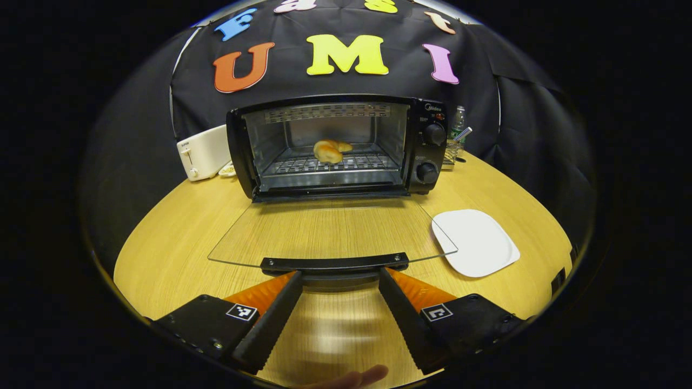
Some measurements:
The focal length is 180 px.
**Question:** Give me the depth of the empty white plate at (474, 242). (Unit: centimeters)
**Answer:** roughly 17.4 centimeters

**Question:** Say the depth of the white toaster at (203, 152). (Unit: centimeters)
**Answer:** roughly 33.7 centimeters

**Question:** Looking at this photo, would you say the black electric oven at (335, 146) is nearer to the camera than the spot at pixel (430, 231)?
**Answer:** no

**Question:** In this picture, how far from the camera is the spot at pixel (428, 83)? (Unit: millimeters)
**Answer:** roughly 490 millimeters

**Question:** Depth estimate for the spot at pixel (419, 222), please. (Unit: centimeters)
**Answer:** roughly 22.8 centimeters

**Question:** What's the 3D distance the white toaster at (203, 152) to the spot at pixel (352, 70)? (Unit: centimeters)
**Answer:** roughly 59.0 centimeters

